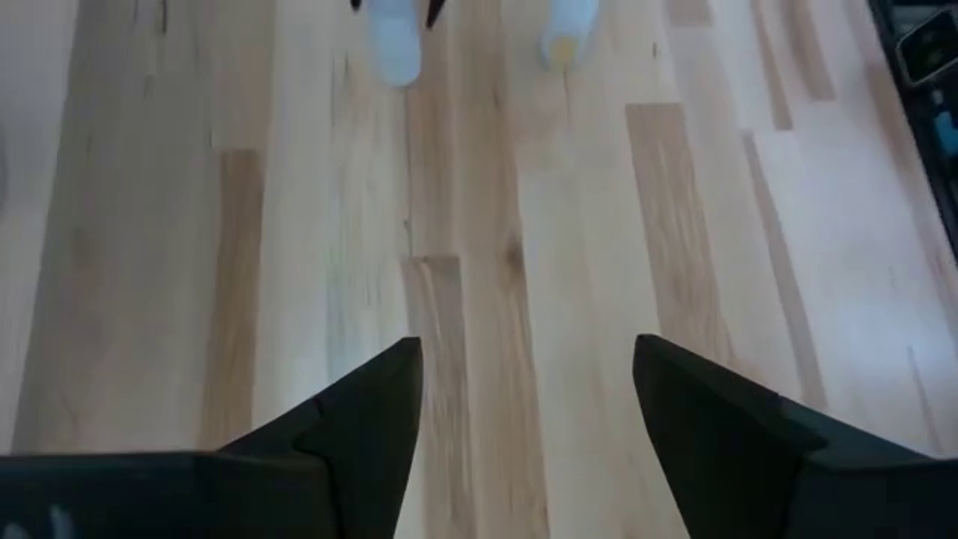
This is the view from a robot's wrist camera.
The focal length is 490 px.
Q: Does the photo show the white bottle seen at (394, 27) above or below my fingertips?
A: The white bottle seen at (394, 27) appears above the fingertips in the photo.
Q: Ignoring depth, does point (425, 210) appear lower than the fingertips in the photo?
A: No.
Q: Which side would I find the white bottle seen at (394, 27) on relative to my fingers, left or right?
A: That's left.
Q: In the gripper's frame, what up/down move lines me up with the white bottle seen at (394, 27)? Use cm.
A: Shift 9.8 cm up.
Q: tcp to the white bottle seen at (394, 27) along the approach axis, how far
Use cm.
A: 24.3 cm along the approach axis.
